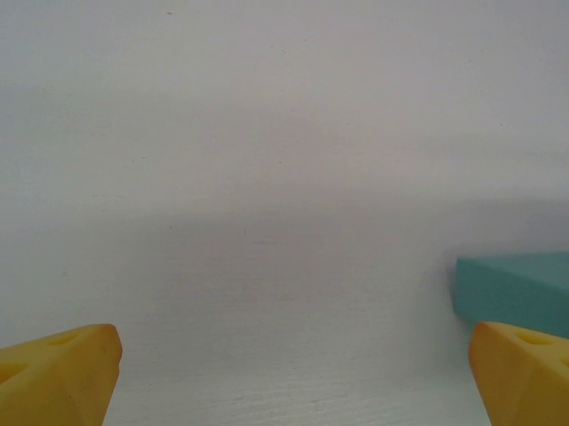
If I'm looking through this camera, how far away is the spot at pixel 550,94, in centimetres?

37.6 centimetres

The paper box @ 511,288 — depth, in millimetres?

193 millimetres

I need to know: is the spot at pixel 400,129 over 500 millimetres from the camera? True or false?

false

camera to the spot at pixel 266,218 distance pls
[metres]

0.236 metres

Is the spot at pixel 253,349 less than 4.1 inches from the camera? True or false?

false

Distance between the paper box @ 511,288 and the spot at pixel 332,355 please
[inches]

4.3 inches

